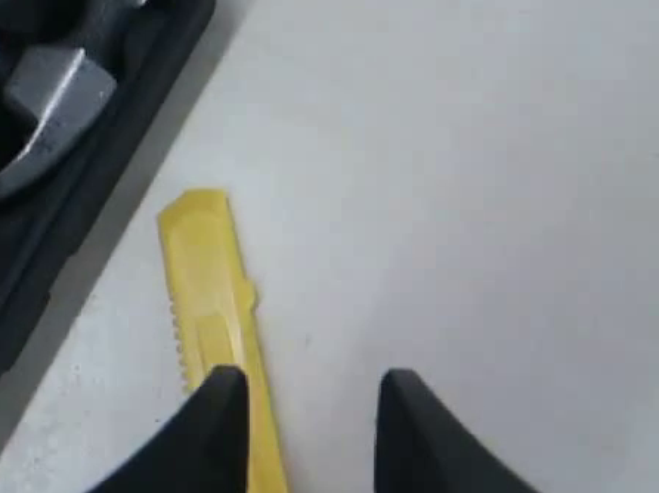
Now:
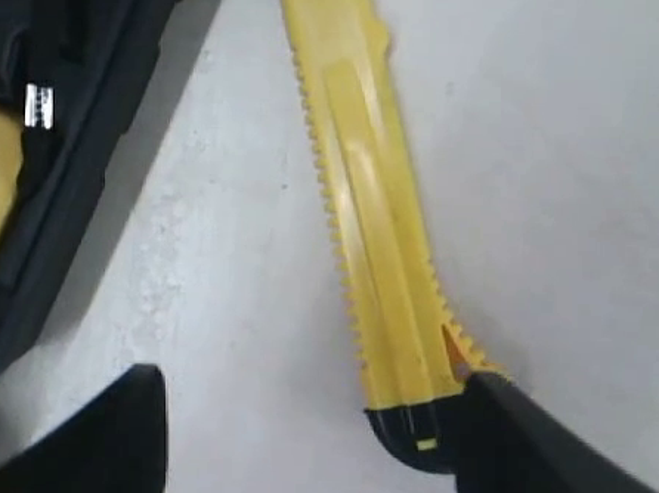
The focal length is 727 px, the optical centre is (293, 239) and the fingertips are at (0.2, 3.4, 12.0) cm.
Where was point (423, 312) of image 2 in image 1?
out of view
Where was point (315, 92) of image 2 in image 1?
[189, 338]
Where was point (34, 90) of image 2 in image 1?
out of view
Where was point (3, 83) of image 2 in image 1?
out of view
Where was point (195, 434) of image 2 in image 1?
out of view
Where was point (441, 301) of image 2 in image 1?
out of view
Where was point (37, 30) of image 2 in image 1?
out of view
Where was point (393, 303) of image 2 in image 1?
out of view
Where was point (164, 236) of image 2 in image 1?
[37, 467]
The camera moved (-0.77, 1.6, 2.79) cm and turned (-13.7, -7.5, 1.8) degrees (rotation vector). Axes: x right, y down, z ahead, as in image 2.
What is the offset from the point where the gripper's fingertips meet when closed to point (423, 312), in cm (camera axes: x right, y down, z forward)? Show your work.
Match in image 1: out of view, so can't triangulate
Estimated depth ≈ 18.3 cm
Right of the camera = (x − centre x) × depth ÷ focal length = (423 − 293) × 18.3 ÷ 727 = 3.3 cm
Down from the camera = (y − centre y) × depth ÷ focal length = (312 − 239) × 18.3 ÷ 727 = 1.8 cm
Offset = (right, down, depth) − fingertips = (3.3, 1.8, 18.3) − (0.2, 3.4, 12.0) = (3.1, -1.6, 6.3) cm
Would the fingertips close on that exact spot? no
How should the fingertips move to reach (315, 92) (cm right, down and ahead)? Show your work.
Match in image 1: (189, 338)
Lens distortion: small
With the camera's turn undone = (189, 338) rotated by (13.7, 7.5, -1.8) degrees = (286, 165)
Shift in y = 165 − 92 = 73 px
Pixels from centre = 165 − 239 = -74 px
Depth = (focal length × move down − pixels from centre × move ahead) ÷ shift = (727 × 1.6 − (-74) × 2.79) ÷ 73 = (1163.2 − (-206.46)) ÷ 73 = 1369.66 ÷ 73 = 18.8 cm
Right of the camera = (x − centre x) × depth ÷ focal length = (315 − 293) × 18.8 ÷ 727 = 0.6 cm
Down from the camera = (y − centre y) × depth ÷ focal length = (92 − 239) × 18.8 ÷ 727 = -3.8 cm
Offset = (right, down, depth) − fingertips = (0.6, -3.8, 18.8) − (0.2, 3.4, 12.0) = (0.4, -7.2, 6.8) cm
Would the fingertips close on that exact spot? no
